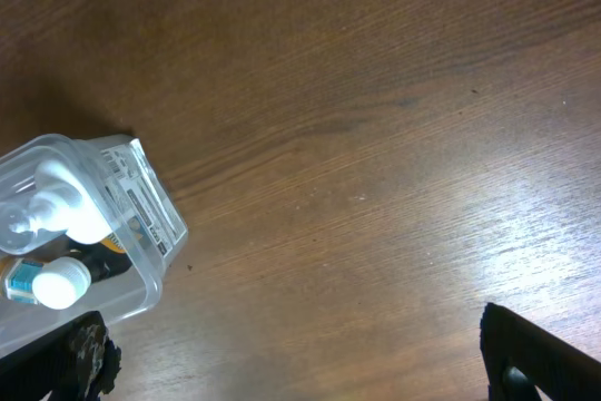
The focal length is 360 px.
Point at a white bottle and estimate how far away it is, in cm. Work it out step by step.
Location: (27, 221)
Endpoints: (11, 253), (85, 189)
Size in pixels = √((85 − 11)² + (253 − 189)²) = 98 px
Physical size ≈ 5.4 cm
Depth = focal length × physical size / size in pixels = 360 × 5.4 / 98 = 19.8 cm
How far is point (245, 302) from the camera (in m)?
0.36
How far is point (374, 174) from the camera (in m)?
0.30
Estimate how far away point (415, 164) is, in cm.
29.7
